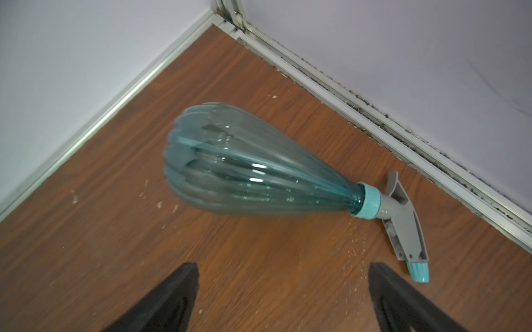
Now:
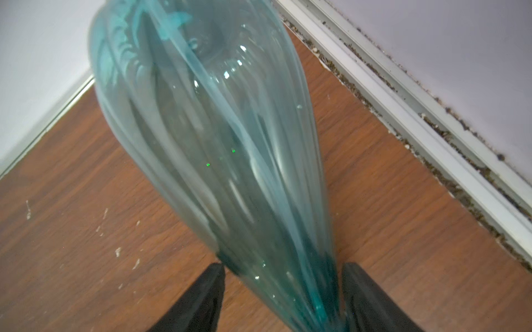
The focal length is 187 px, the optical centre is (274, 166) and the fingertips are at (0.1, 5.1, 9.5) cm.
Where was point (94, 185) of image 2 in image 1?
[135, 167]
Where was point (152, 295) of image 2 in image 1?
[189, 225]
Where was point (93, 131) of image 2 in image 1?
[130, 133]
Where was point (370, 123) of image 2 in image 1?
[312, 100]
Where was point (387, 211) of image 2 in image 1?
[326, 141]
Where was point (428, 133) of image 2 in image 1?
[349, 108]
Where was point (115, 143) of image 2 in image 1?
[150, 137]
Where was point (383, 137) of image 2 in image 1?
[319, 106]
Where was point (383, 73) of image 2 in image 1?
[320, 81]
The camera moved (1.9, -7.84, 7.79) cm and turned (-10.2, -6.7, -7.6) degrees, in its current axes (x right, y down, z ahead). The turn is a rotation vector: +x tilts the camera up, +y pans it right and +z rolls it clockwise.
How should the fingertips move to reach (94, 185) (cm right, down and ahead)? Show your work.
In image 1: (135, 167)
Lens distortion: small
With the camera's turn undone = (135, 167) rotated by (10.2, 6.7, 7.6) degrees = (167, 118)
Parallax in x = 167 - 94 = 73 px
Pixels from centre = 167 - 274 = -107 px
Depth = (focal length * move right - pixels from centre * move ahead) / parallax = (187 * 1.9 - (-107) * 7.79) / 73 = (355.3 - (-833.53)) / 73 = 1188.83 / 73 = 16.3 cm
Right of the camera ≈ -15.9 cm
Down from the camera ≈ 1.5 cm
From the fingertips = (right, down, depth) - fingertips = (-15.9, 1.5, 16.3) - (0.1, 5.1, 9.5) = (-16.0, -3.6, 6.8) cm
Between the fingers? no
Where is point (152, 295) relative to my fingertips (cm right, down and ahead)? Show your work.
In image 1: (189, 225)
Lens distortion: small
With the camera's turn undone = (189, 225) rotated by (10.2, 6.7, 7.6) degrees = (212, 179)
Parallax in y = 179 - 295 = -116 px
Pixels from centre = 179 - 166 = 13 px
Depth = (focal length * move down - pixels from centre * move ahead) / parallax = (187 * (-7.84) - 13 * 7.79) / (-116) = (-1466.08 - 101.27) / (-116) = -1567.35 / (-116) = 13.5 cm
Right of the camera ≈ -8.9 cm
Down from the camera ≈ 8.8 cm
From the fingertips = (right, down, depth) - fingertips = (-8.9, 8.8, 13.5) - (0.1, 5.1, 9.5) = (-9.0, 3.7, 4.0) cm
Between the fingers? no
